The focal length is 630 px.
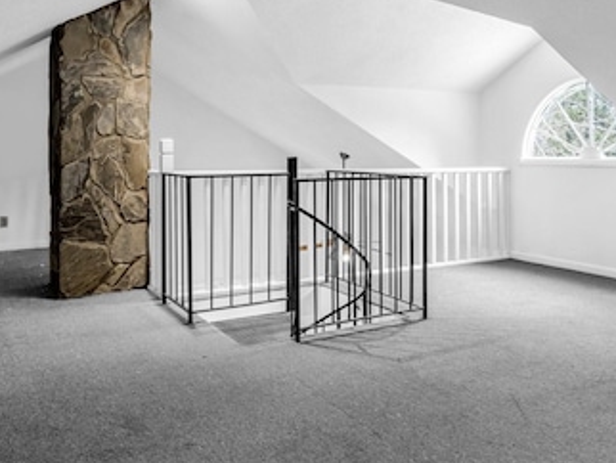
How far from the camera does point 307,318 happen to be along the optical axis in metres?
5.17

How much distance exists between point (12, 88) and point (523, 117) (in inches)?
235

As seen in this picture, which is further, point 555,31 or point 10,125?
point 10,125

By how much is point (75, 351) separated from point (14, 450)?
1252 mm

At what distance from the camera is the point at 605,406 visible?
2870mm

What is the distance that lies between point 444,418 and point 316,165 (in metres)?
6.20

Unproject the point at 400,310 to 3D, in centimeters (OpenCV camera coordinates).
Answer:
(70, 57, 469)

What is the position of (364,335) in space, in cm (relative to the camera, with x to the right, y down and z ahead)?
(38, 65, 412)

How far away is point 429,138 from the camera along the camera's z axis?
6845 millimetres

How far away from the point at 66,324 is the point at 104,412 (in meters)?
1.66

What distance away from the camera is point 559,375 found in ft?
10.7

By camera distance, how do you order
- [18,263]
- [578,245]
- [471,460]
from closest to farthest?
[471,460] → [578,245] → [18,263]

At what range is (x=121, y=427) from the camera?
289 centimetres

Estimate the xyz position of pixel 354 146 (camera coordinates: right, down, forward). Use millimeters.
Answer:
(547, -974, 7018)

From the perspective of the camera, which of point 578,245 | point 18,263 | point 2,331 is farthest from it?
point 18,263

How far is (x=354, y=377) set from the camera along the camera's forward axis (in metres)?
3.35

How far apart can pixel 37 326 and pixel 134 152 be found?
159 cm

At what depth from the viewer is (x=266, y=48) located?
5651mm

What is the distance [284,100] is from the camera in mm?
6734

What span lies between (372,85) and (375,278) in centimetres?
200

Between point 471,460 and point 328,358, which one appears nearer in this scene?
point 471,460

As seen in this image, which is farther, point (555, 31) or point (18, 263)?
point (18, 263)

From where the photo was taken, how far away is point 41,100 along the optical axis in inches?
310
